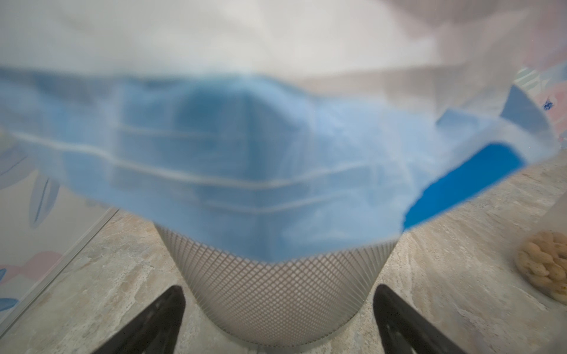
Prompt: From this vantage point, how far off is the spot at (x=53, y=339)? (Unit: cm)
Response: 18.0cm.

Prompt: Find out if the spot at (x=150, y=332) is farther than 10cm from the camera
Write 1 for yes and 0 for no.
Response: 0

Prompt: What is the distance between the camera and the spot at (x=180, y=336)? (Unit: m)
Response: Approximately 0.179m.

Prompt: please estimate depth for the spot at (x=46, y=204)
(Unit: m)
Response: About 0.284m.

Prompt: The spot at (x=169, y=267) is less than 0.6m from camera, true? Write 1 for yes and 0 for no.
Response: 1

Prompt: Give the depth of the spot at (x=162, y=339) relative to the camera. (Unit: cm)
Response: Around 7.7cm.

